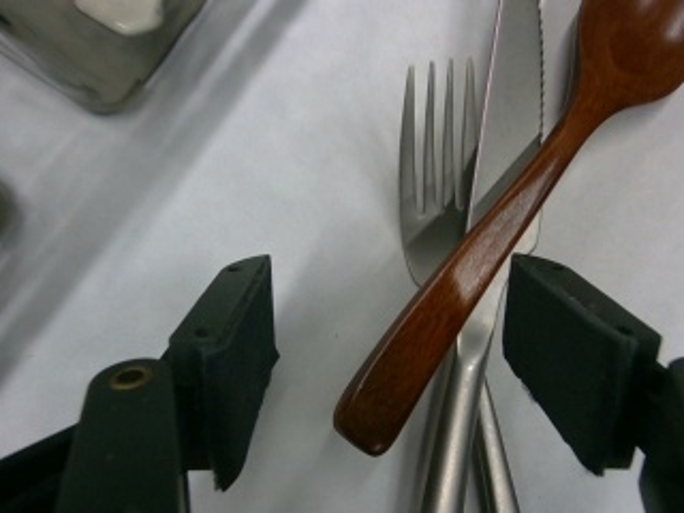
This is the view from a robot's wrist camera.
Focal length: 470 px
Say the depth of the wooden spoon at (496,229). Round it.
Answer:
approximately 12 cm
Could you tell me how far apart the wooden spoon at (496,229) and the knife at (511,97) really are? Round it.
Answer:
approximately 4 cm
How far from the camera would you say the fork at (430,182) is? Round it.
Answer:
approximately 13 cm
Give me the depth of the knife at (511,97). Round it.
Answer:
approximately 13 cm
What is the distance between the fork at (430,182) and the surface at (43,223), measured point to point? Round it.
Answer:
approximately 11 cm
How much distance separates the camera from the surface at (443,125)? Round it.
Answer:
approximately 13 cm
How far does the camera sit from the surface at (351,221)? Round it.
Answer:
approximately 13 cm
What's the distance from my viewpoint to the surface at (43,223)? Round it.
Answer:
approximately 13 cm
